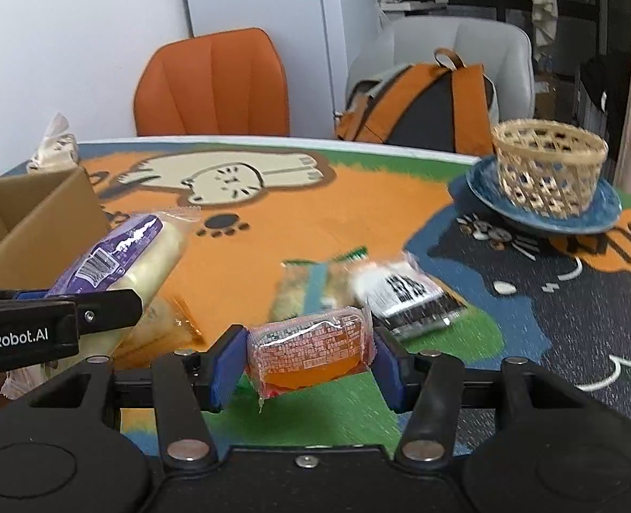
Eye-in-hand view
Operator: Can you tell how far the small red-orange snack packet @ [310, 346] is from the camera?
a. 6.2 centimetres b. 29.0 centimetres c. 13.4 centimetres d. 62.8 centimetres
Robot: c
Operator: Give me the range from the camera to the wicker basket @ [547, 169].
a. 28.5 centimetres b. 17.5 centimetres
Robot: a
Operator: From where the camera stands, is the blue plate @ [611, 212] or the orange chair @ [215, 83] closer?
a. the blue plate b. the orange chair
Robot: a
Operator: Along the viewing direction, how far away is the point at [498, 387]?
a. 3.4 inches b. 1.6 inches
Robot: a
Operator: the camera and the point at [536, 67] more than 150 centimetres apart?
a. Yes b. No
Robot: a
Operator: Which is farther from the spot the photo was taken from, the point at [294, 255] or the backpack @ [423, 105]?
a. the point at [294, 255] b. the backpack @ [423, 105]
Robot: b
